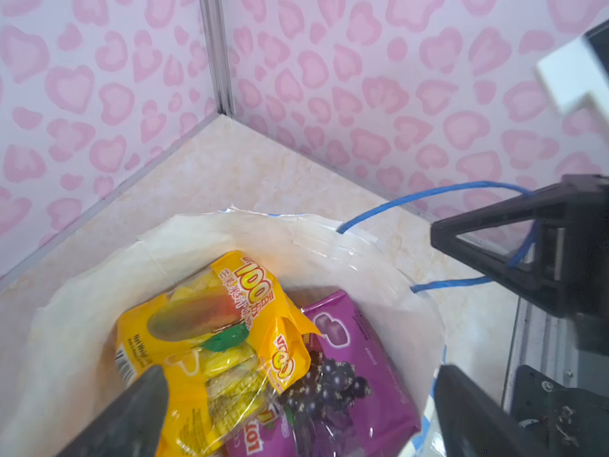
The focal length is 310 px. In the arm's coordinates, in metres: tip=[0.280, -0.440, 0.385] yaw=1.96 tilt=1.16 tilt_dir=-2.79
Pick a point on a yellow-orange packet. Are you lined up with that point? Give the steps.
Yellow-orange packet: pixel (212, 336)
Where the gripper would land if lowered vertically: (278, 441)
Offset right in the image ≈ -0.060 m
Offset up in the image ≈ 0.072 m
Image right, in the arm's axes = (cos(yaw), sin(yaw)) = (cos(1.96), sin(1.96)) = (-0.379, 0.925)
Image up, in the arm's axes = (-sin(yaw), cos(yaw)) = (-0.925, -0.379)
Move = offset right × image right + offset up × image up = -0.060 × (-0.379, 0.925) + 0.072 × (-0.925, -0.379) = (-0.044, -0.083) m
Target = tip + move = (0.280, -0.440) + (-0.044, -0.083) = (0.236, -0.523) m
Distance to move = √((-0.044)² + (-0.083)²) = 0.094 m
Lined up (within 0.02 m)? 0.094 ≥ 0.02, so no
